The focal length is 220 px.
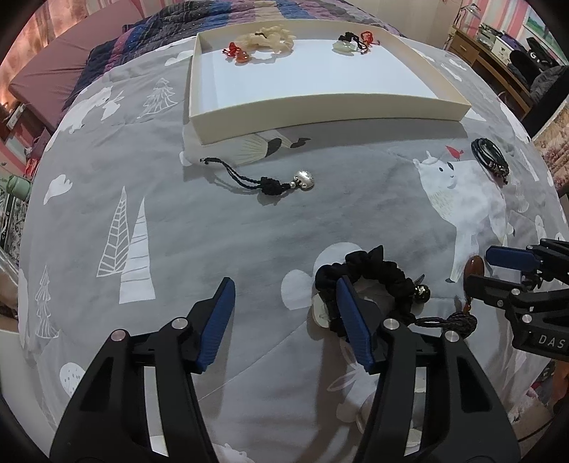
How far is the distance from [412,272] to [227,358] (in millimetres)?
136

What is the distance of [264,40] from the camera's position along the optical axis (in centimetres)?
21.1

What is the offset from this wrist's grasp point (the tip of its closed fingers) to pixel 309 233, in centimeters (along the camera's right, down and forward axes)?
(1.7, -3.1, 1.4)

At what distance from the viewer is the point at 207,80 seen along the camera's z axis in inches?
8.10

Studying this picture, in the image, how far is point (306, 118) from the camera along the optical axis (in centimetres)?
17.0

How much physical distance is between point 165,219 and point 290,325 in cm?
11.4

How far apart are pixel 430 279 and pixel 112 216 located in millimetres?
259

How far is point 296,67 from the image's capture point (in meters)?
0.216

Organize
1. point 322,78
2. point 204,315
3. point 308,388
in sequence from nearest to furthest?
point 204,315 < point 308,388 < point 322,78

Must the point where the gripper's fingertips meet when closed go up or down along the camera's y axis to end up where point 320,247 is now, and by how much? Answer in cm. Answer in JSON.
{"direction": "up", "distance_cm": 2.2}

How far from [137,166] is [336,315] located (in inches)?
7.94

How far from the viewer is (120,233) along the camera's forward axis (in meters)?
0.141

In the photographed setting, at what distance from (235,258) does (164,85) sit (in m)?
0.248

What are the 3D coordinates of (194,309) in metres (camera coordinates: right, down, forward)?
(-0.039, 0.035, 0.084)

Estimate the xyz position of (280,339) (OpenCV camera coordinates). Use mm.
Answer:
(-2, 68, 120)

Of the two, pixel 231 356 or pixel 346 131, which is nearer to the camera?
pixel 231 356

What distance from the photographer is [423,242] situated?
0.143 m

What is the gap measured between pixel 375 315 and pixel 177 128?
21.5 cm

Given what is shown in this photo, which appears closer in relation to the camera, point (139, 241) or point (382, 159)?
point (139, 241)

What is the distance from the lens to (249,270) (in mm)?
135

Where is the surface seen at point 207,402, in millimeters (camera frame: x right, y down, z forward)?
(-49, 113, 102)

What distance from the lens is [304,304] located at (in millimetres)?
129

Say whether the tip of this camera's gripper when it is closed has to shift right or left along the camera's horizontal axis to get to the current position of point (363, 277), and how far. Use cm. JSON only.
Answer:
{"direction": "right", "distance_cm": 5.1}

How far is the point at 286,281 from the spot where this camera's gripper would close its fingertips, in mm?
4

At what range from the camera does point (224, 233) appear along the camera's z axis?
143 millimetres

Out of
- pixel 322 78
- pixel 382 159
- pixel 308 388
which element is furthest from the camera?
pixel 322 78

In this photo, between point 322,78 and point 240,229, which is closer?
point 240,229
